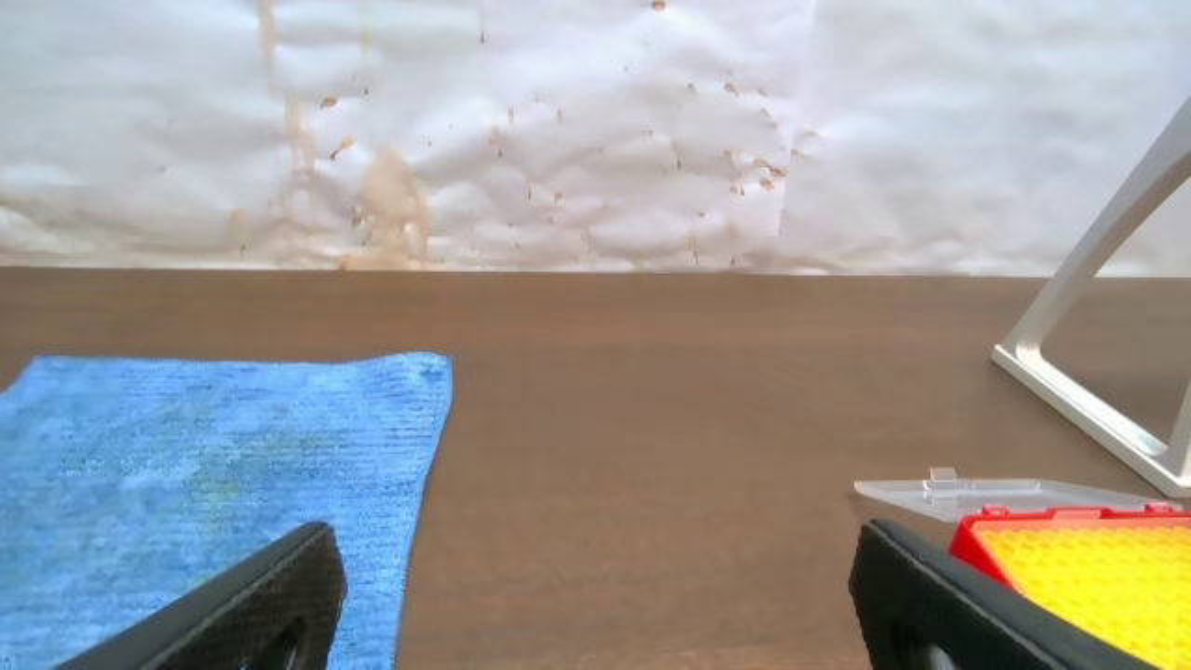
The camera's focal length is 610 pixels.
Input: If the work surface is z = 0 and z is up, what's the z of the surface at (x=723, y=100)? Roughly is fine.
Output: 171 mm.
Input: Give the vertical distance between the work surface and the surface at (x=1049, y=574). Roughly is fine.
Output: 62 mm.
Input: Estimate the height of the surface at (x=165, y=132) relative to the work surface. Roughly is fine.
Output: 126 mm.
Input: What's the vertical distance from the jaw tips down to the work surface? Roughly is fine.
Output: 172 mm.
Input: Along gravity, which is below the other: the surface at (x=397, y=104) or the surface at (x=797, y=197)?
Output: The surface at (x=797, y=197).
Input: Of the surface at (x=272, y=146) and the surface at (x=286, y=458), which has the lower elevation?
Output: The surface at (x=286, y=458).
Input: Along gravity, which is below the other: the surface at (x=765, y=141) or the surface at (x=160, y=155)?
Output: The surface at (x=160, y=155).
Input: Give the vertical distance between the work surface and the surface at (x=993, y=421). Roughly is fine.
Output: 0 mm.
